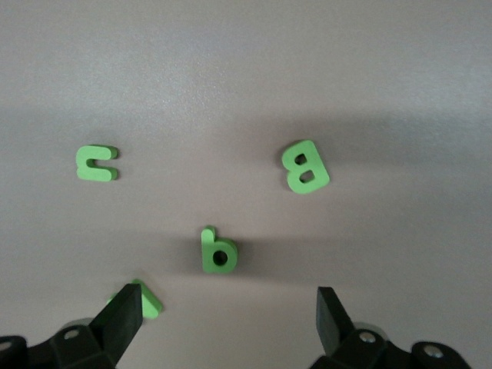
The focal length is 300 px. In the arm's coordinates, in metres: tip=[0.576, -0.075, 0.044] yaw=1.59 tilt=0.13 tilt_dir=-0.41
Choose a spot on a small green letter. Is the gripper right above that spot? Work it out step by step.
Small green letter: pixel (308, 176)
Spot straight below the gripper: (236, 265)
Error right in the picture ≈ 0.048 m
Error up in the picture ≈ 0.061 m
Picture right, in the arm's axes = (cos(yaw), sin(yaw)) = (cos(1.59), sin(1.59)) = (-0.019, 1.000)
Picture up, in the arm's axes = (-sin(yaw), cos(yaw)) = (-1.000, -0.019)
Move = error right × picture right + error up × picture up = 0.048 × (-0.019, 1.000) + 0.061 × (-1.000, -0.019) = (-0.062, 0.047) m
Goal = tip + move = (0.576, -0.075) + (-0.062, 0.047) = (0.514, -0.028) m
Distance to move = √((-0.062)² + 0.047²) = 0.078 m
Lined up (within 0.02 m)? 0.078 ≥ 0.02, so no
